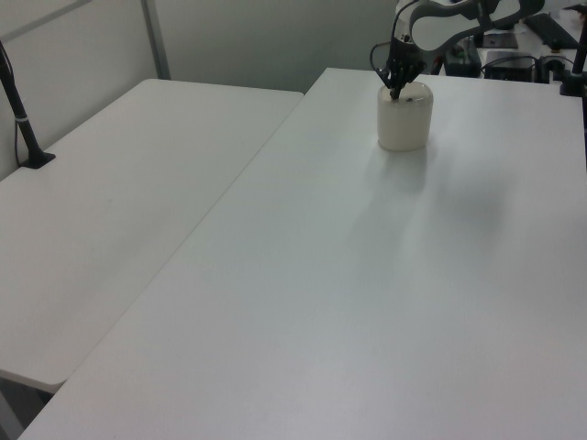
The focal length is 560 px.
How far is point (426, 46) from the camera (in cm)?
107.6
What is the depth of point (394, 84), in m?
1.341
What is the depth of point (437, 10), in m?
1.038
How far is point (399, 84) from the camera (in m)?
1.342
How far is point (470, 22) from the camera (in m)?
1.006
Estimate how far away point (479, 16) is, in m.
0.991
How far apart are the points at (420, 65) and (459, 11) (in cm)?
32.0
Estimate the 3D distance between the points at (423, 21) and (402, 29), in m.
0.145
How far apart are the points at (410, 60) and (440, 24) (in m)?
0.216
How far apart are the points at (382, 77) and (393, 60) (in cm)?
4.3
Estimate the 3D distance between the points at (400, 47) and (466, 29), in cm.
23.2
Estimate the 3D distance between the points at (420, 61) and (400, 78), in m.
0.062
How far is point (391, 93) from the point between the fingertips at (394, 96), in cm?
2.2
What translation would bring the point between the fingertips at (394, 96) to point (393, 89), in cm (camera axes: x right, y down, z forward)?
-0.8, -1.0, -3.3
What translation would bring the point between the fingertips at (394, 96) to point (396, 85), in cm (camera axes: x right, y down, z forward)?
-0.4, -1.6, -4.8
